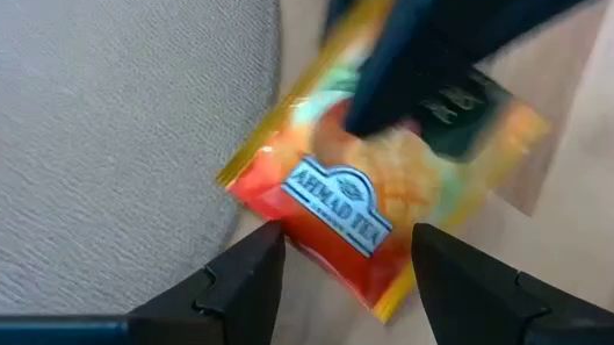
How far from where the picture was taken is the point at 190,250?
0.11m

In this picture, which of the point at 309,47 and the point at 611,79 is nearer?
the point at 309,47

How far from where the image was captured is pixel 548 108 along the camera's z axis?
6.16 inches

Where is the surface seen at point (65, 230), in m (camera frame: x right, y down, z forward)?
(-0.064, 0.015, 0.101)

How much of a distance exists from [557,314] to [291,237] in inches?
2.58

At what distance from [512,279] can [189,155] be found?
92mm

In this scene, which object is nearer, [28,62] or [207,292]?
[207,292]

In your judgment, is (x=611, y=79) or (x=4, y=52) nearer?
(x=4, y=52)

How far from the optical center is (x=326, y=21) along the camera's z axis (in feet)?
0.39

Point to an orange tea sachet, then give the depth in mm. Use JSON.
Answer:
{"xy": [381, 191], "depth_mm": 104}

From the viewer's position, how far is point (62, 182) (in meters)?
0.11

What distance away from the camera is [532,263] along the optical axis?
0.416 ft

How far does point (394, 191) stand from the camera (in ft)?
0.35

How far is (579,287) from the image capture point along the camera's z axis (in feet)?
0.42

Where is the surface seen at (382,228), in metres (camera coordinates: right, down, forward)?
(0.021, 0.015, 0.103)

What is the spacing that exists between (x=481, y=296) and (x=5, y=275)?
0.11 meters

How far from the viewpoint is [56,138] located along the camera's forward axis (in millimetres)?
110

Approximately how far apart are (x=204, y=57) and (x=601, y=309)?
12.6 cm
